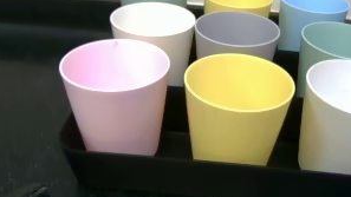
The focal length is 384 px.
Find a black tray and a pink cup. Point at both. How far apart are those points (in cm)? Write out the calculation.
Black tray: pixel (234, 186), depth ≈ 26.9 cm
Pink cup: pixel (116, 94), depth ≈ 24.0 cm
Difference in the image plane ≈ 9.9 cm
Depth difference = 26.9 - 24.0 = 2.9 cm
Straight-line distance = √(difference in the image plane² + depth difference²) = √(9.9² + 2.9²) = 10.3 cm
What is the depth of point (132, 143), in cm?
27.2
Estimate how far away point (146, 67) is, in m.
0.299
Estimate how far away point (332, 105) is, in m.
0.245
